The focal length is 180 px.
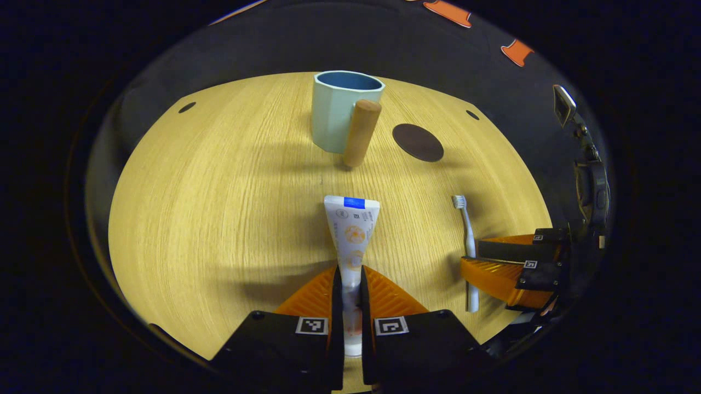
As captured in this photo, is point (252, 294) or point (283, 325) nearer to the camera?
point (283, 325)

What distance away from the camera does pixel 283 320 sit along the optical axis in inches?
2.30

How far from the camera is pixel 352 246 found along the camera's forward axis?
0.121m

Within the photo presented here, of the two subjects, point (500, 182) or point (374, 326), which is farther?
point (500, 182)

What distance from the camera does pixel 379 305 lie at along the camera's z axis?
0.081 m

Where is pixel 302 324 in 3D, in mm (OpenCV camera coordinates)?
(-22, 64, 58)

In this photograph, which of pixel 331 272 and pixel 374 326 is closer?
pixel 374 326

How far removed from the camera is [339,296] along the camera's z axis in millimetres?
92

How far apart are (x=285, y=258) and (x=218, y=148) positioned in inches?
8.24

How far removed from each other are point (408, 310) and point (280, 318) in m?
0.067

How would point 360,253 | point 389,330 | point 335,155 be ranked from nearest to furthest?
point 389,330
point 360,253
point 335,155

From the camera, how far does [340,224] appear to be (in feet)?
0.410

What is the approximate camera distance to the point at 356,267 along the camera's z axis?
11.8 centimetres

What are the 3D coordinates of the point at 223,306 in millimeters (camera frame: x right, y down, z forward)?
(-134, 128, 115)

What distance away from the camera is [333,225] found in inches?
4.94

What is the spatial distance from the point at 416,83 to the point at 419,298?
0.630m

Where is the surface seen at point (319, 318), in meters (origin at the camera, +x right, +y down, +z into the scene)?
(-0.015, 0.064, 0.065)

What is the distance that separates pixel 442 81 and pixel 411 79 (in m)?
0.106

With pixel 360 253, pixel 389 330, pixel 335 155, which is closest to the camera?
pixel 389 330

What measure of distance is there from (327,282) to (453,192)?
0.215 m

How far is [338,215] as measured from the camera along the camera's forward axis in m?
0.127

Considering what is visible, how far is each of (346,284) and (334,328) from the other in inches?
1.96

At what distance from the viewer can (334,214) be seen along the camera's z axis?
12.7cm
